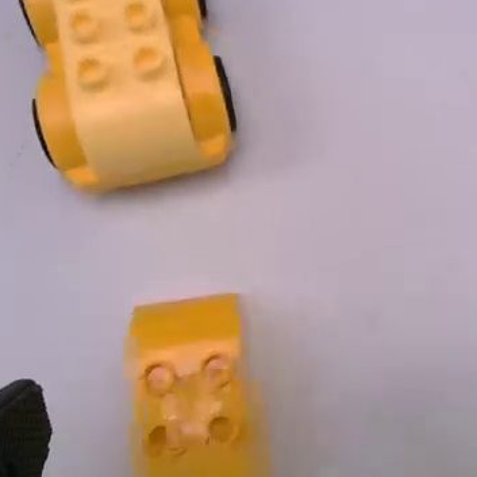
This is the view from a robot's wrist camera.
you're the gripper. is the yellow block @ (202, 464) less than 0.04 m from your fingertips? (yes/no) -> No.
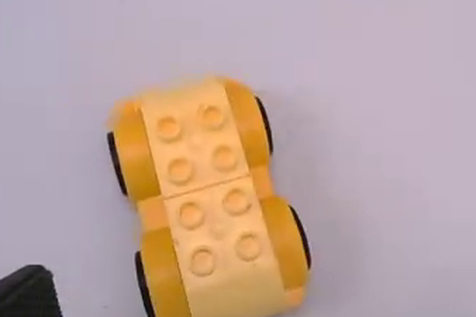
you're the gripper. is the studded orange block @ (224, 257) less than 0.2 m from your fingertips? (yes/no) -> Yes.
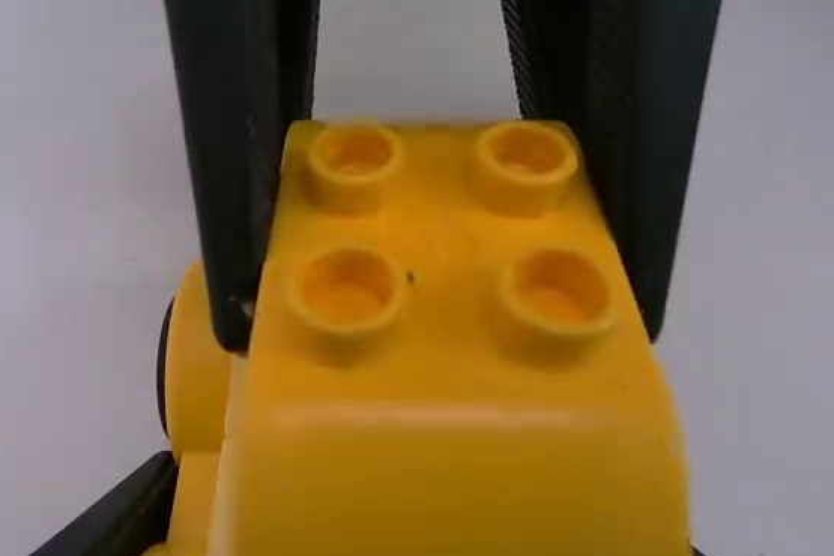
you're the gripper. is the yellow block @ (462, 448) less than 0.08 m from your fingertips? (yes/no) -> Yes.
